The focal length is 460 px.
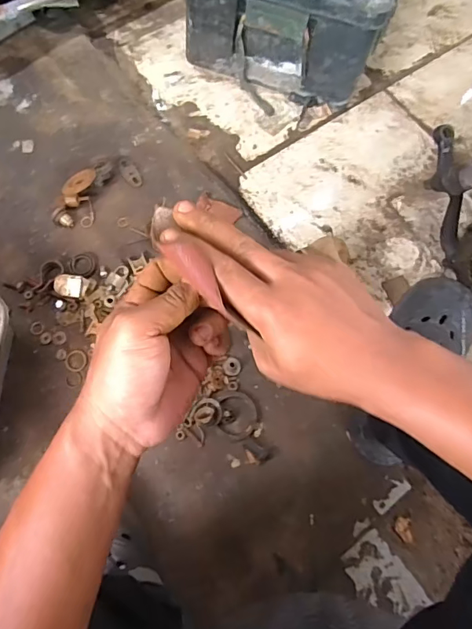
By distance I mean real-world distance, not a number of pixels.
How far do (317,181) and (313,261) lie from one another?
0.631m

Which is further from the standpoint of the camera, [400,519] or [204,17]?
[204,17]

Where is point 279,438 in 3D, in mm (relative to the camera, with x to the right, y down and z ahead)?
(64, 187, 722)

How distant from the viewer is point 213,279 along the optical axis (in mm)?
268

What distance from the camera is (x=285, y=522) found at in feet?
2.268

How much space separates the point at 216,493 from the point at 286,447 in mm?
125

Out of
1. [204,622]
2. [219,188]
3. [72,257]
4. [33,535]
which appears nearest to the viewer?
[33,535]

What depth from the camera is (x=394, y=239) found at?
2.806ft

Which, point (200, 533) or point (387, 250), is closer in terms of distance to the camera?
point (200, 533)

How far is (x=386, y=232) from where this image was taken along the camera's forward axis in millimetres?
858

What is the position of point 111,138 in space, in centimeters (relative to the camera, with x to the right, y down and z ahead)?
(-23.8, -33.8, 84.8)

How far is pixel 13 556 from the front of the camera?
24.8 centimetres

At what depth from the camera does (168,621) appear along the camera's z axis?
0.521 meters

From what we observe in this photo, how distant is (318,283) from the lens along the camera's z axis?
279mm

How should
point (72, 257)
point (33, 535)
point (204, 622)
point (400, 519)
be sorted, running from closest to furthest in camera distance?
point (33, 535)
point (204, 622)
point (400, 519)
point (72, 257)

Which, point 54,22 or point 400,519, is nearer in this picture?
point 400,519

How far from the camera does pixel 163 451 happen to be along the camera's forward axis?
0.725 m

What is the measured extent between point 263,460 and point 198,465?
0.098 meters

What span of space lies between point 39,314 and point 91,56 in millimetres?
525

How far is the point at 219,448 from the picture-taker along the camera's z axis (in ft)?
2.341

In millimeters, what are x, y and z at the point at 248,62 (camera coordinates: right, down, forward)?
(24, -502, 894)

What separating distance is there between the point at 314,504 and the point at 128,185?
61.3 cm

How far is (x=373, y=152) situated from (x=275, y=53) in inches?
10.63
